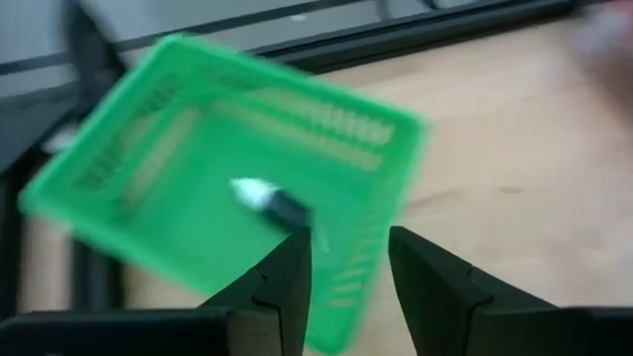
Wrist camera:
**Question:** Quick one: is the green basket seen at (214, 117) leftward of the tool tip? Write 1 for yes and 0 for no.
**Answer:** 1

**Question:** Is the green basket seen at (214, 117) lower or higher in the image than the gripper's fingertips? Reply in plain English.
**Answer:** In the image, the green basket seen at (214, 117) appears higher than the gripper's fingertips.

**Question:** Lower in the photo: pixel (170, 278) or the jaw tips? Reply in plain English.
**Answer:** Pixel (170, 278) is lower in the photo.

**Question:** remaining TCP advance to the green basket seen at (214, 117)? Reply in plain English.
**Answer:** Along the gripper's pointing direction, the green basket seen at (214, 117) lies ahead of the fingertips by 122 millimeters.

